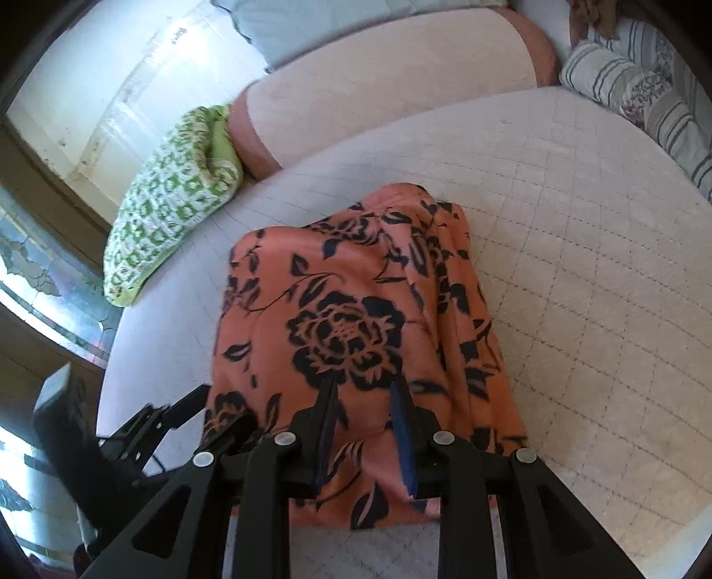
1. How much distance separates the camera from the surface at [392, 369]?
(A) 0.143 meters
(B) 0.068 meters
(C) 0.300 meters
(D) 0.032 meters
(A)
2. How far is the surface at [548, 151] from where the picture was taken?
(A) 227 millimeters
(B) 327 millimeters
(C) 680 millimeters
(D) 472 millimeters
(A)
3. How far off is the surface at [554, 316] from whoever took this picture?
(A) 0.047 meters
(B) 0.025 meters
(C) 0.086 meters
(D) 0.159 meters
(D)
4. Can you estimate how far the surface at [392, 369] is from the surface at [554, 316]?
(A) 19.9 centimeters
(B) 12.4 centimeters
(B)
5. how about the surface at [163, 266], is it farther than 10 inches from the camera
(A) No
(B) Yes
(B)
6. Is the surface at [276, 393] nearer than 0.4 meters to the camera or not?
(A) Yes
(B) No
(A)
